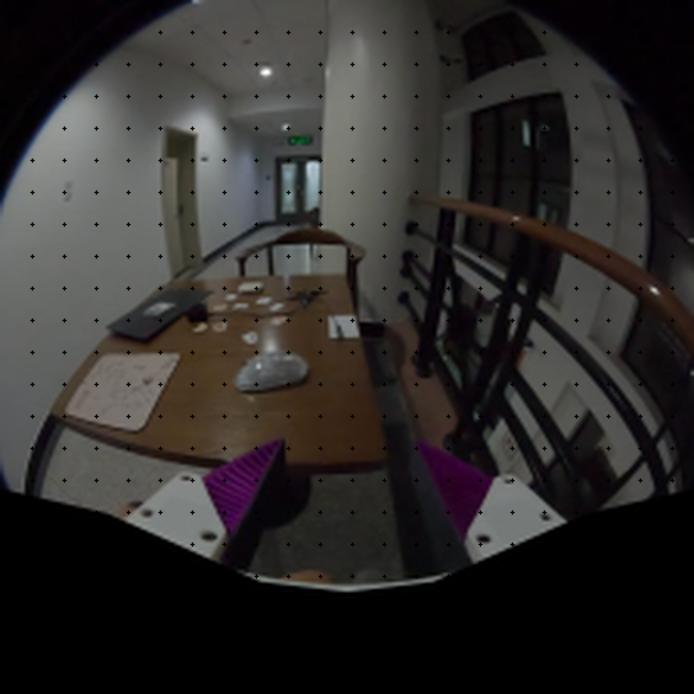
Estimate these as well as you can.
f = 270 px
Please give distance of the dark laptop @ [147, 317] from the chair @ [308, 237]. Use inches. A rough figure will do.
Around 43 inches

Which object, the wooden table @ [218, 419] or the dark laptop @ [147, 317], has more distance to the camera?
The dark laptop

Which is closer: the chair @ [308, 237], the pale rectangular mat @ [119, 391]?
The pale rectangular mat

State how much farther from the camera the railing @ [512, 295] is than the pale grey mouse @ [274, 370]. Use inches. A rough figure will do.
Around 8 inches

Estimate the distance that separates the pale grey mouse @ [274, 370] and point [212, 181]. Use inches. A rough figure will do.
Around 177 inches

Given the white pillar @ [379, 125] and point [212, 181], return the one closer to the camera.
The white pillar @ [379, 125]

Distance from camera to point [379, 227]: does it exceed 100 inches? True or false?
False

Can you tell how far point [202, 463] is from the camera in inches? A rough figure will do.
Around 12 inches

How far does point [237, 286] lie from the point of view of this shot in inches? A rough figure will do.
Around 32 inches

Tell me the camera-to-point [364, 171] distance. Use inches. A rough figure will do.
Around 56 inches

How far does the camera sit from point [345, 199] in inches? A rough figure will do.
Around 63 inches

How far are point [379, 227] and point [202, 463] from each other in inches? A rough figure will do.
Around 64 inches

